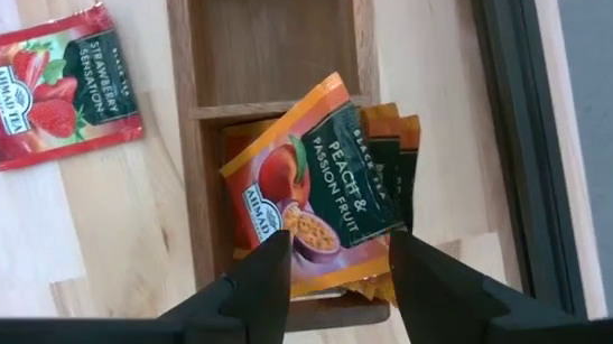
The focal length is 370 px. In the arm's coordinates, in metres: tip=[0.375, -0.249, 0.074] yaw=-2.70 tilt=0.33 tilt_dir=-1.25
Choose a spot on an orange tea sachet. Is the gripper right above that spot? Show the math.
Orange tea sachet: pixel (316, 189)
Where the gripper would land: (334, 235)
Offset right in the image ≈ -0.006 m
Offset up in the image ≈ 0.016 m
Image right, in the arm's axes = (cos(yaw), sin(yaw)) = (cos(-2.70), sin(-2.70)) = (-0.904, -0.427)
Image up, in the arm's axes = (-sin(yaw), cos(yaw)) = (0.427, -0.904)
Move = offset right · image right + offset up · image up = -0.006 · (-0.904, -0.427) + 0.016 · (0.427, -0.904) = (0.012, -0.012) m
Goal = tip + move = (0.375, -0.249) + (0.012, -0.012) = (0.387, -0.261) m
Distance to move = √(0.012² + (-0.012)²) = 0.017 m
Lined up (within 0.02 m)? 0.017 < 0.02, so yes
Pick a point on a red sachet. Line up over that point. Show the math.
Red sachet: pixel (53, 83)
Where the gripper would land: (334, 235)
Offset right in the image ≈ -0.130 m
Offset up in the image ≈ 0.065 m
Image right, in the arm's axes = (cos(yaw), sin(yaw)) = (cos(-2.70), sin(-2.70)) = (-0.904, -0.427)
Image up, in the arm's axes = (-sin(yaw), cos(yaw)) = (0.427, -0.904)
Move = offset right · image right + offset up · image up = -0.130 · (-0.904, -0.427) + 0.065 · (0.427, -0.904) = (0.145, -0.003) m
Goal = tip + move = (0.375, -0.249) + (0.145, -0.003) = (0.520, -0.252) m
Distance to move = √(0.145² + (-0.003)²) = 0.145 m
Already lined up (within 0.02 m)? 0.145 ≥ 0.02, so no
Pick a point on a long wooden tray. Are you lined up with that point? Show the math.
Long wooden tray: pixel (187, 145)
Where the gripper would land: (334, 235)
Offset right in the image ≈ -0.054 m
Offset up in the image ≈ 0.032 m
Image right, in the arm's axes = (cos(yaw), sin(yaw)) = (cos(-2.70), sin(-2.70)) = (-0.904, -0.427)
Image up, in the arm's axes = (-sin(yaw), cos(yaw)) = (0.427, -0.904)
Move = offset right · image right + offset up · image up = -0.054 · (-0.904, -0.427) + 0.032 · (0.427, -0.904) = (0.062, -0.006) m
Goal = tip + move = (0.375, -0.249) + (0.062, -0.006) = (0.437, -0.255) m
Distance to move = √(0.062² + (-0.006)²) = 0.062 m
Lined up (within 0.02 m)? 0.062 ≥ 0.02, so no
